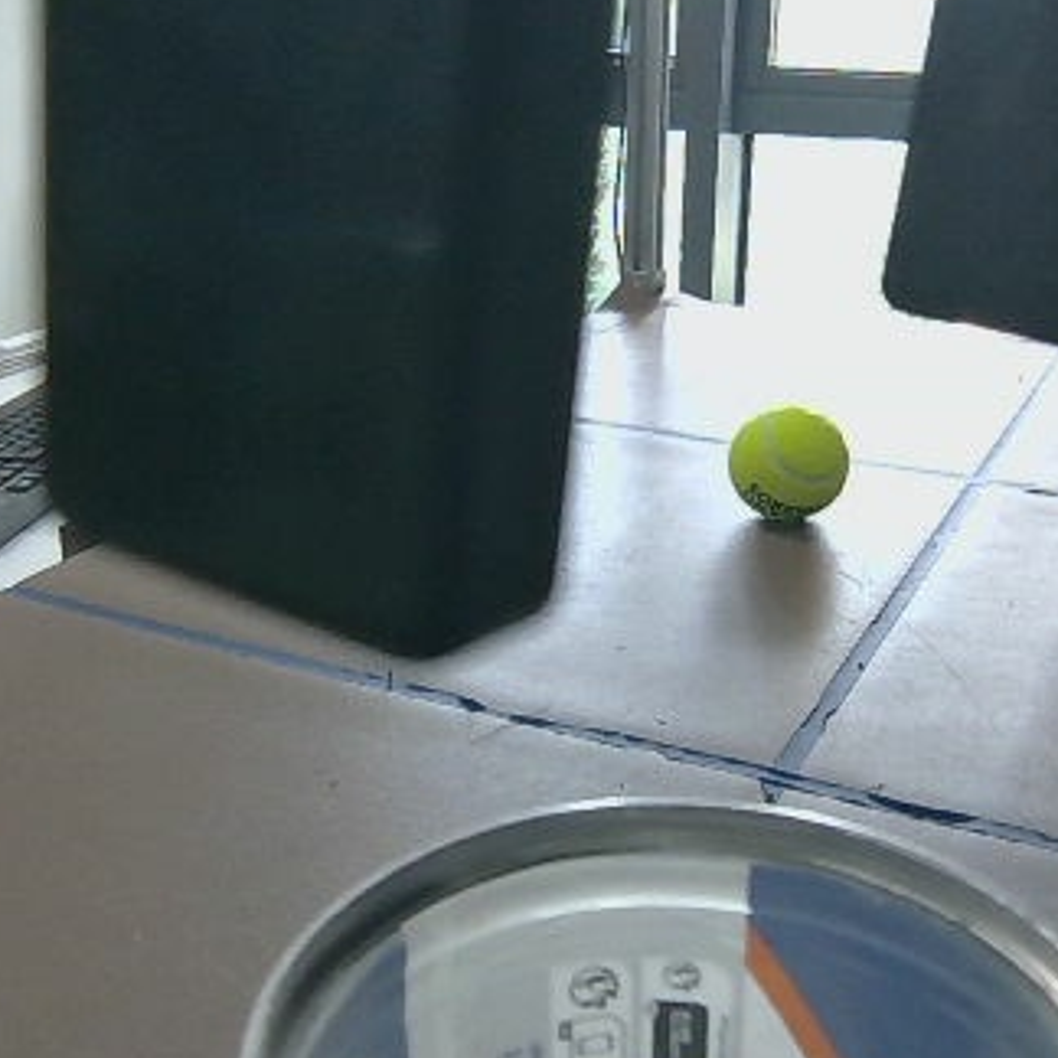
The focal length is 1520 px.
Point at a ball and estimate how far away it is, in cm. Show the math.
Position in the image: (788, 458)
Edges: (747, 421), (828, 502)
Span in the image = sqrt((828 - 747)^2 + (502 - 421)^2) = 115 px
Physical span ≈ 6.3 cm
Distance = focal length * physical span / span in the image = 1520 * 6.3 / 115 = 83.3 cm
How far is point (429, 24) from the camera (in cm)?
9.8
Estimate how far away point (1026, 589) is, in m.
0.774
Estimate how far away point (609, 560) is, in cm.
80.6
